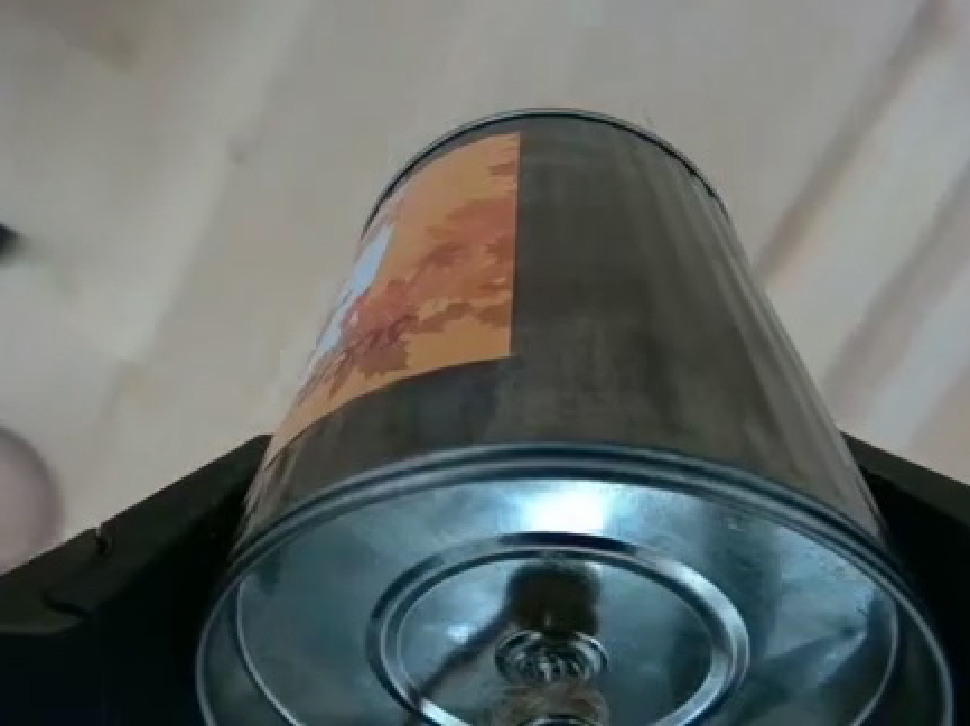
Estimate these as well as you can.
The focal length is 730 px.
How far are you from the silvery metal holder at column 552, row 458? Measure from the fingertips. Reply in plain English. Straight-line range from the fingertips to the silvery metal holder at column 552, row 458: 5.0 centimetres.
